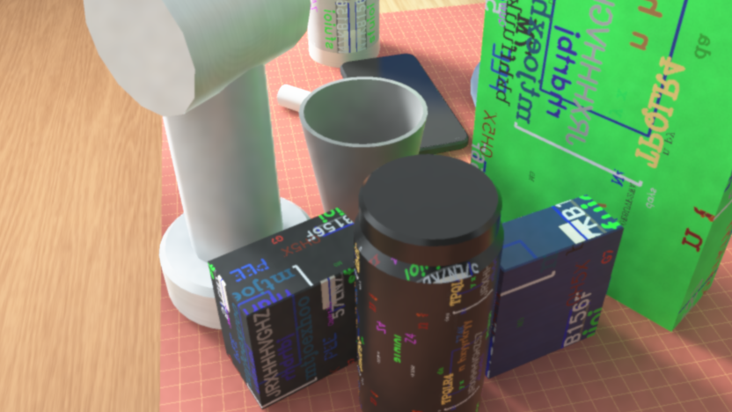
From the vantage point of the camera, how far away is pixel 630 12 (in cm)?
36.8

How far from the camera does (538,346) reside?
1.393ft

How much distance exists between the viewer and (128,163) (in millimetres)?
1929

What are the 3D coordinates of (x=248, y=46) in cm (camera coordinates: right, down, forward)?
(-5.5, -7.5, 35.3)

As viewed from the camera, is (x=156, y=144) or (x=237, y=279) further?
(x=156, y=144)

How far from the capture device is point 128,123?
206.9cm

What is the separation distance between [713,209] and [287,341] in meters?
0.230

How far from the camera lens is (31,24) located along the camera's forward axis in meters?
2.535

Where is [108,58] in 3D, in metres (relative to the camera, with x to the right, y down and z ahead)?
(-0.125, -0.072, 0.368)

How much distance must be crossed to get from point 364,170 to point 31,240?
1456 millimetres

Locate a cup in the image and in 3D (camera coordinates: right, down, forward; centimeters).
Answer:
(358, 123), at (-0.5, -5.8, 53.0)

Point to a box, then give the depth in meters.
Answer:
(551, 281), 0.391 meters

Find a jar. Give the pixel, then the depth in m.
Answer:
(425, 291), 0.311 m

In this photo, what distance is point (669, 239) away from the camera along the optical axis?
415mm

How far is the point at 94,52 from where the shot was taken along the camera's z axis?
2.381 meters

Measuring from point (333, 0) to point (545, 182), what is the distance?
28.5 cm

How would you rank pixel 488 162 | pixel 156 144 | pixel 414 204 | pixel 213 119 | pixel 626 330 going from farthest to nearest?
pixel 156 144
pixel 488 162
pixel 626 330
pixel 213 119
pixel 414 204

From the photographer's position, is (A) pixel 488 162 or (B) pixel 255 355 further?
(A) pixel 488 162

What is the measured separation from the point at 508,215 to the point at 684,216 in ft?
0.409

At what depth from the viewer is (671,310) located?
43.8 cm
